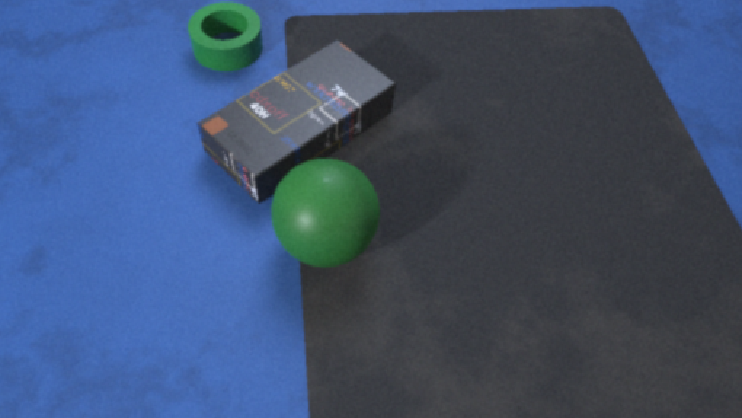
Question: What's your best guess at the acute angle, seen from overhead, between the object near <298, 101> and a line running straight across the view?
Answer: 45 deg

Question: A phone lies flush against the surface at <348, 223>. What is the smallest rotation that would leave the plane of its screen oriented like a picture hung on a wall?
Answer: 40 deg

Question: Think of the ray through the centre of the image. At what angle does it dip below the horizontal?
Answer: 55 deg

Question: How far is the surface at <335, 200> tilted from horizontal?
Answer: 23 deg

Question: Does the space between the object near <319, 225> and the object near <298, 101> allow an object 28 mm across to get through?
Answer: no

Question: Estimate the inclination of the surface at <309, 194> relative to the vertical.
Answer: 68 deg

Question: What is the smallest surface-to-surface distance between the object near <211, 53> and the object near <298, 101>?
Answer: 43 mm

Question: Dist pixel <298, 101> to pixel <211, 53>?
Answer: 83 mm

